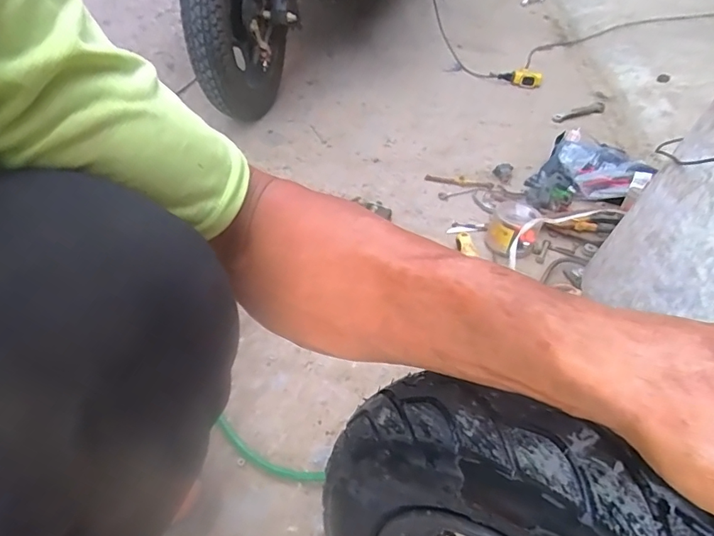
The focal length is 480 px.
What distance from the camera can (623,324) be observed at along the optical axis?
17.5cm

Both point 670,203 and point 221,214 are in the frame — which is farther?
point 670,203

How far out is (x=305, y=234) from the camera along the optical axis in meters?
0.272

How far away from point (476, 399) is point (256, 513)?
37.1 centimetres

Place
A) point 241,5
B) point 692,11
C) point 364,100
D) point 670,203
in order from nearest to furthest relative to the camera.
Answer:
point 670,203 → point 241,5 → point 364,100 → point 692,11

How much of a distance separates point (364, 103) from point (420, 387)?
1.197 m

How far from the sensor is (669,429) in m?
0.152

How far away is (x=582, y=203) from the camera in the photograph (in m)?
0.961

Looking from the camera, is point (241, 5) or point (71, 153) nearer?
point (71, 153)

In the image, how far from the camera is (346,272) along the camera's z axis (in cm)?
25.5

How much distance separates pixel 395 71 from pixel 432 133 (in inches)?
14.07

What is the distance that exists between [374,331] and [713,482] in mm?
151

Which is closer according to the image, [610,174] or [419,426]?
[419,426]

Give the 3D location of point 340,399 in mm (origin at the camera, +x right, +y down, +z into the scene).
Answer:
(-21, 165, 606)

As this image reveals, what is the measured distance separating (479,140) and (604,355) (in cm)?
114.3

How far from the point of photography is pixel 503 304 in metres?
0.196

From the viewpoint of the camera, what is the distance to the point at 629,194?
3.030 ft

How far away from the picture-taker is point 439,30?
6.109 feet

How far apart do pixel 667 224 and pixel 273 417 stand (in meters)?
0.506

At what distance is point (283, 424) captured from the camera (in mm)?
577

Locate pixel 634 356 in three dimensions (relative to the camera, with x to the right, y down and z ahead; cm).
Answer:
(9.7, 3.1, 16.5)

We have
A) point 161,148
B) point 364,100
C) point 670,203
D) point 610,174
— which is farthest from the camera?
point 364,100

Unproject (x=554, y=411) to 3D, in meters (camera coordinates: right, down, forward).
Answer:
(0.086, 0.062, 0.206)
